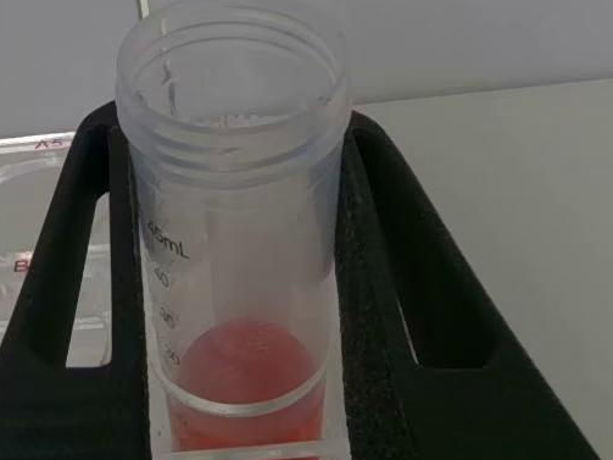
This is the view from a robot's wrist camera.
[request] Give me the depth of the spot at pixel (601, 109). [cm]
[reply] about 33 cm
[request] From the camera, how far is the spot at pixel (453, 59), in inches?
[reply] about 12 in
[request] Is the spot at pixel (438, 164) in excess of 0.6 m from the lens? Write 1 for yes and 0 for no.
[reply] 0
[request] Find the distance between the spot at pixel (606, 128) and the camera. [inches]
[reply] about 13 in
